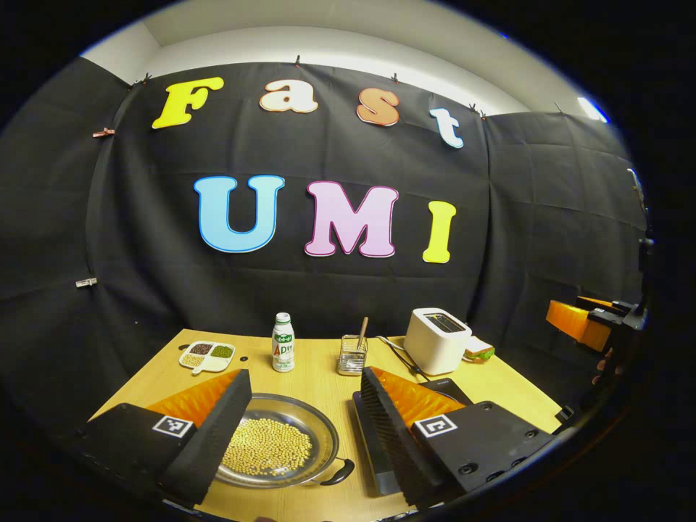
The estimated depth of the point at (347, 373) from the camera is 583 mm.
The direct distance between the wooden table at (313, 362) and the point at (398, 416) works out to 636 mm.
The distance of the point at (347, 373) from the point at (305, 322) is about 322 mm.
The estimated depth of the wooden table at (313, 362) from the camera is 646 mm.
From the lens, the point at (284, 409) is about 385 mm away.
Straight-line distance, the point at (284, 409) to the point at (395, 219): 795 mm.
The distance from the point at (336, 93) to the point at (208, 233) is 872 mm.
